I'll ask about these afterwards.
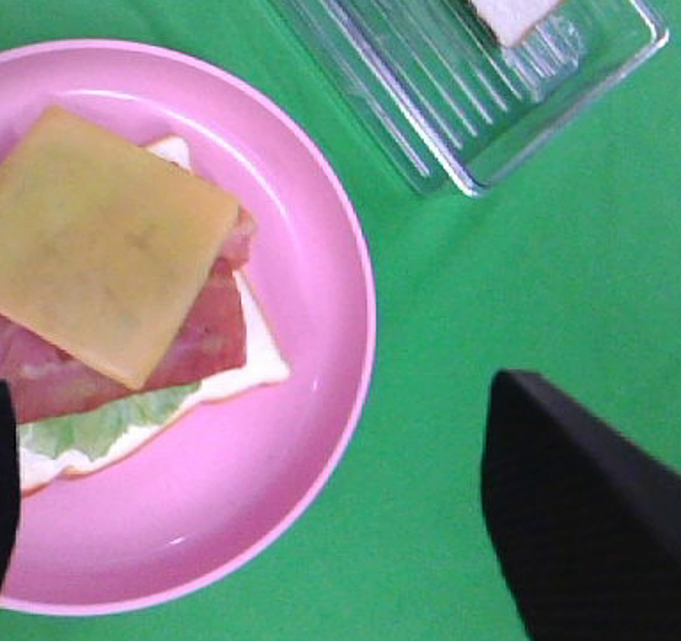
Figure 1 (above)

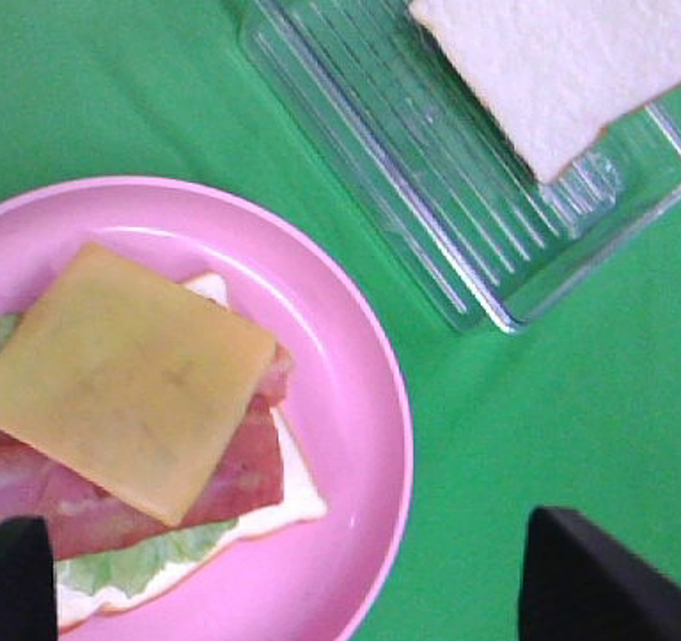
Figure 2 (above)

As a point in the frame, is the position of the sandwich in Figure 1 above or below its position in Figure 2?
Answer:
above
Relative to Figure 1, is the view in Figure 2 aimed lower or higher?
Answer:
higher
